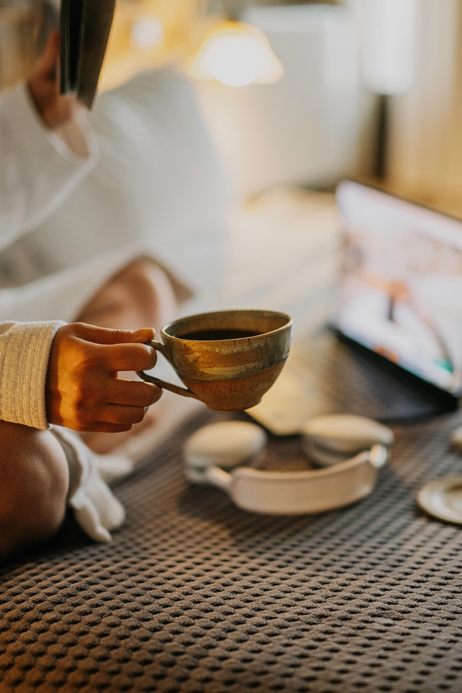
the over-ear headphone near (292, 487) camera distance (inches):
35.3
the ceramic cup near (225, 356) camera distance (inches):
28.3
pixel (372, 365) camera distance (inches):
48.4
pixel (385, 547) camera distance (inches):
33.2
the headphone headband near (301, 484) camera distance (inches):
35.3
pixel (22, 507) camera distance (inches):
30.6
